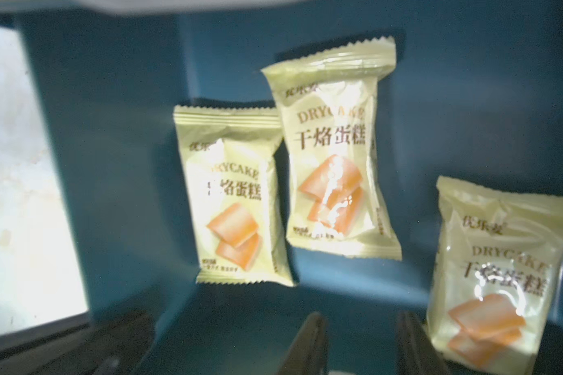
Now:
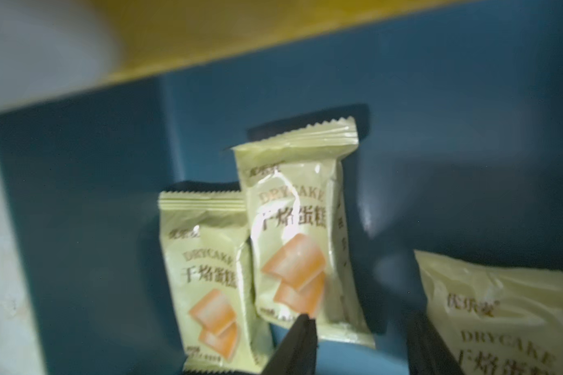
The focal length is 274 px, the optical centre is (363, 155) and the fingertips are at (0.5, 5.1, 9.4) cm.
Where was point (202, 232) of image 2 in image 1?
[226, 145]
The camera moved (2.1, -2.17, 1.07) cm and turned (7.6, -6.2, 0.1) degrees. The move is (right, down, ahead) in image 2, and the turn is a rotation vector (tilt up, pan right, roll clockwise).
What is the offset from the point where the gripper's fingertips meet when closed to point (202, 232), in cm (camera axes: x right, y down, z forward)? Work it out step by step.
Match in image 1: (226, 145)
Lens distortion: small, but non-square pixels can throw off triangulation
Depth ≈ 12.8 cm
Right of the camera ≈ -7.5 cm
Down from the camera ≈ 3.3 cm
Offset = (right, down, depth) - fingertips = (-7.5, 3.3, 12.8) - (0.5, 5.1, 9.4) = (-8.0, -1.8, 3.4) cm
Between the fingers? no
